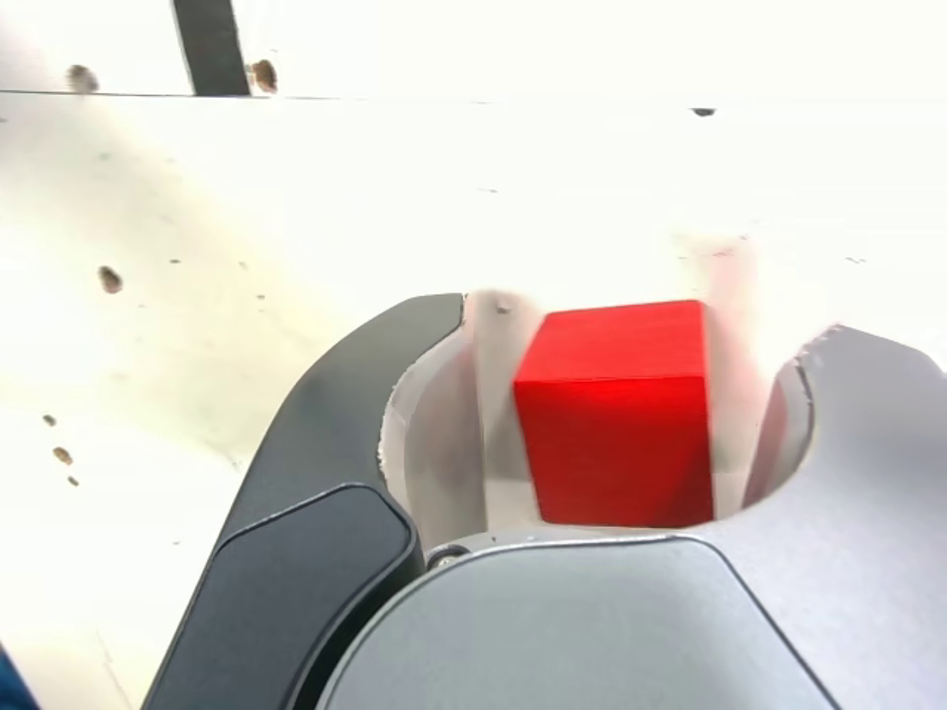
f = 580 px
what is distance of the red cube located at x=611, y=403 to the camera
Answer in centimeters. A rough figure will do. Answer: 12 centimetres
